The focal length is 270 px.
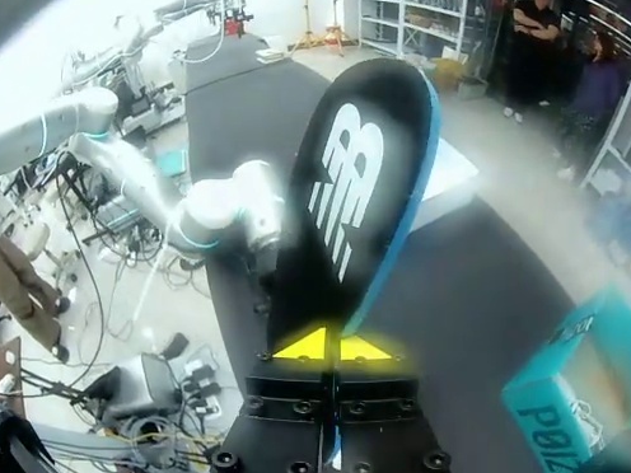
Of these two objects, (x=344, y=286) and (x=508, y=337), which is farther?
(x=508, y=337)

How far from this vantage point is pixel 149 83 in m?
2.949

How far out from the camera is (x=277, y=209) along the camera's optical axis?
19.61 inches

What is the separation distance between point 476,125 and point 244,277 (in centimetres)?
279.2

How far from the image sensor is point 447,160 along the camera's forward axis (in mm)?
567

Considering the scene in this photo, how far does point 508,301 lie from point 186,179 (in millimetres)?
2026

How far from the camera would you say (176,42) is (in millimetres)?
2779

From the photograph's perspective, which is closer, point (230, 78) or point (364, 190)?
point (364, 190)

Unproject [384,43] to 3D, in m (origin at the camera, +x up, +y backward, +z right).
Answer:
(3.383, -3.708, 1.146)

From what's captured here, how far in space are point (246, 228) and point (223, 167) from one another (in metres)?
0.384

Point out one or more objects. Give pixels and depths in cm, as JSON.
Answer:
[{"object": "insole", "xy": [358, 191], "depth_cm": 10.8}]

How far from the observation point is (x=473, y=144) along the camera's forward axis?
2062mm

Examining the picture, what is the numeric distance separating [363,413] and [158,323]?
5.150 ft

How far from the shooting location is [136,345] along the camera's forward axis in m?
1.189

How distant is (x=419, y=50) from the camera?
3.156 m

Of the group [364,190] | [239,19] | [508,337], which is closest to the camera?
[364,190]

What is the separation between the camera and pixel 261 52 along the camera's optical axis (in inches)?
58.32

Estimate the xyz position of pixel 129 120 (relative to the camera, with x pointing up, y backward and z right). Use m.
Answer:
(1.314, -2.342, -2.189)
